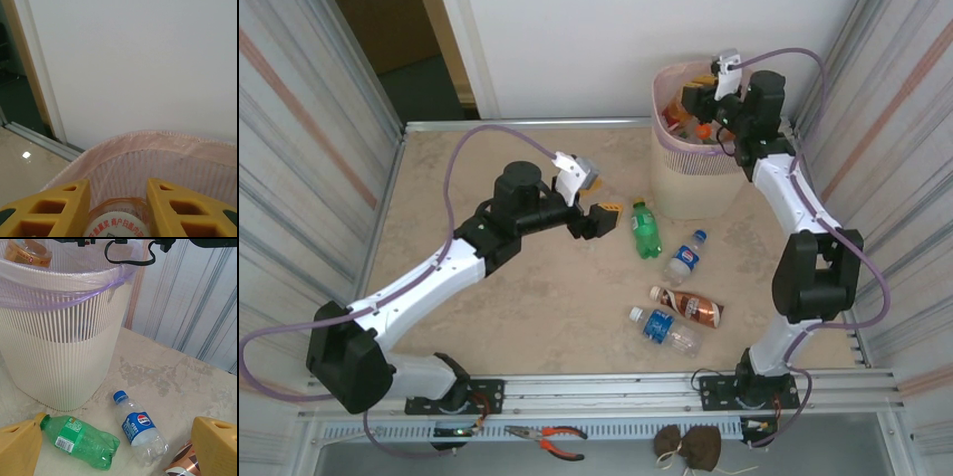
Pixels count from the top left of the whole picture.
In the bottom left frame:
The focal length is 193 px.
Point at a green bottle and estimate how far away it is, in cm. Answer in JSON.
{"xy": [81, 439], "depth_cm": 32.1}
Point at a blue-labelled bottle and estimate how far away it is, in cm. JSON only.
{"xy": [142, 428], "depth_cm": 35.3}
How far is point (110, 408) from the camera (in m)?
0.442
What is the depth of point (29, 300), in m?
0.235
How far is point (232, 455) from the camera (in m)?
0.062
